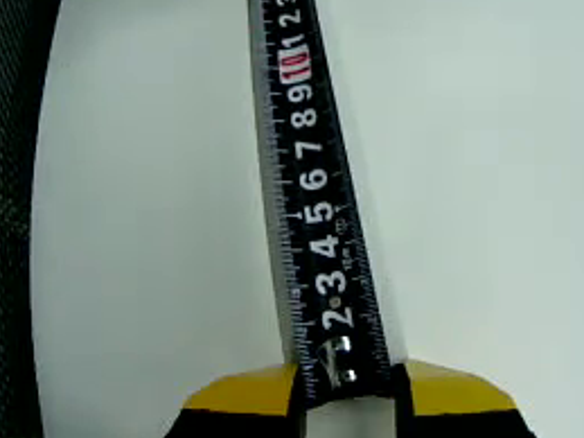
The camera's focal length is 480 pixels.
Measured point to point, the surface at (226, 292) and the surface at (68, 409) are 6.9 cm apart.
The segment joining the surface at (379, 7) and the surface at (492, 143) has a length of 6.5 cm.
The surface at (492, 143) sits 14.3 cm from the camera.
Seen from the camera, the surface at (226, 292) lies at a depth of 14.2 cm.
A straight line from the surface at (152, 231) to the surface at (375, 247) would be 7.0 cm long.
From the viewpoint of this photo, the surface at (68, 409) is 13.7 cm away.
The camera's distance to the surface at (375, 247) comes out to 14.0 cm.
